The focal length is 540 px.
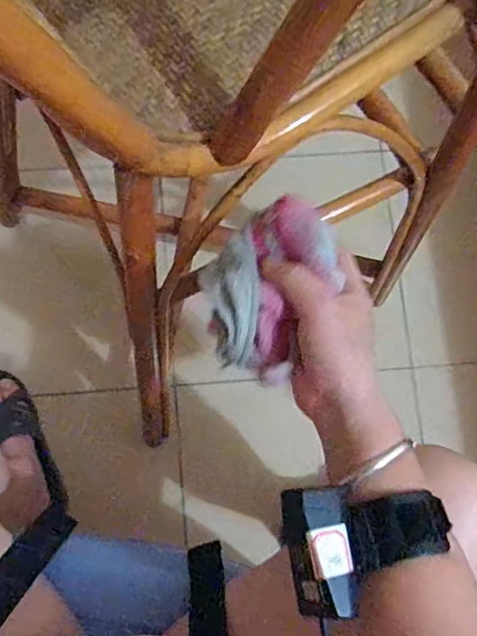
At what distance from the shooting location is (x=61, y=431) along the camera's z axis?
82.6cm

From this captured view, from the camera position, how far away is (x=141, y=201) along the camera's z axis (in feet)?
1.361

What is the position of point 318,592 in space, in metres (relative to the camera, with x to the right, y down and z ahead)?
(0.042, 0.146, 0.272)

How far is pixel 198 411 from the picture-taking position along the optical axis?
0.812m

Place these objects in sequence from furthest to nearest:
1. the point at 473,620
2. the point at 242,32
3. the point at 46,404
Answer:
the point at 46,404
the point at 242,32
the point at 473,620

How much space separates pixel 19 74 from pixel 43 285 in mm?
680

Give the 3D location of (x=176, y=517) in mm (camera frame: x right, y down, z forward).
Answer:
(-94, 303, 784)

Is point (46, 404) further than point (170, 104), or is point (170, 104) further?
point (46, 404)

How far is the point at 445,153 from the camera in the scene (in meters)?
0.533

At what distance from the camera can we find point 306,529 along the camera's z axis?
0.911 feet

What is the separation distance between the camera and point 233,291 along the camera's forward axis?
0.356 metres

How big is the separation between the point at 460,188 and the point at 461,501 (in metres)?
0.790

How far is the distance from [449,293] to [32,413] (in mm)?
788

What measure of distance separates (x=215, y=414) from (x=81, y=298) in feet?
0.940

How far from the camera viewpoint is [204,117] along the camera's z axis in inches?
14.94

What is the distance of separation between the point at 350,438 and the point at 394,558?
71 millimetres

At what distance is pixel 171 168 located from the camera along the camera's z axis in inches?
15.00

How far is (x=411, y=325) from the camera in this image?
89.2cm

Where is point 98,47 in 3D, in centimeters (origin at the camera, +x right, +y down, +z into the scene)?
(-9.5, -17.8, 38.9)

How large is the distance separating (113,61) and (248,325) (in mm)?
198

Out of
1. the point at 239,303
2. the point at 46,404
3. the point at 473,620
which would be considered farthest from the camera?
the point at 46,404

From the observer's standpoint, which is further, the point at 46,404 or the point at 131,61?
the point at 46,404

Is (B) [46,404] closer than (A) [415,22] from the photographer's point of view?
No
